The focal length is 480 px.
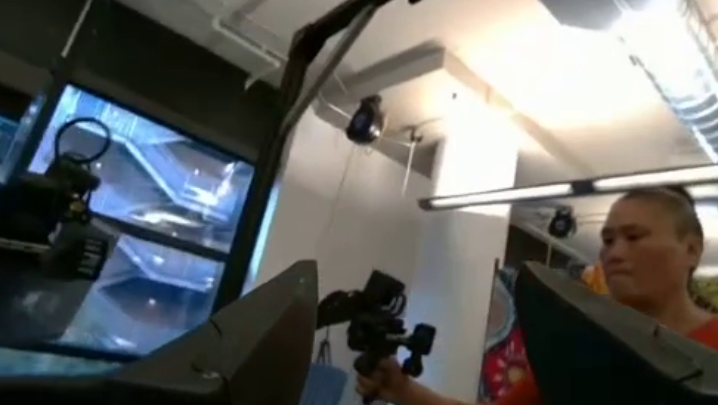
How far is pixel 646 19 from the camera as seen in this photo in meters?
1.976

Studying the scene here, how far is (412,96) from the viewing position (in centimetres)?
317.4

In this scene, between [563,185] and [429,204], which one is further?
[429,204]

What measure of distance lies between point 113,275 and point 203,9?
160.7 cm

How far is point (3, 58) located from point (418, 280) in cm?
271.7

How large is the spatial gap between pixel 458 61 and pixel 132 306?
2457mm

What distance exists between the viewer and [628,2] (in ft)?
5.783

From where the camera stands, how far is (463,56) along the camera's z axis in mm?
2874

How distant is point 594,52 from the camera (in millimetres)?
2557

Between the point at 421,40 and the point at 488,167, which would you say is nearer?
the point at 421,40

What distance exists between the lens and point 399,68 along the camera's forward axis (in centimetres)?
307.9

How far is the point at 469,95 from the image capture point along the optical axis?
9.870 ft

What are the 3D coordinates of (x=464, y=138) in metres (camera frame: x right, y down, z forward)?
(0.773, -0.469, 3.456)

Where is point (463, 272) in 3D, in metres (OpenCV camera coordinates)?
(0.711, 0.475, 3.228)

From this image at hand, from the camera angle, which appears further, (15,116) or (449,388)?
(449,388)

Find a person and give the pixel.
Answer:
[655,312]

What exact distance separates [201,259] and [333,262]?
2.885 ft

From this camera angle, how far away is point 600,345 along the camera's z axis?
0.264 ft
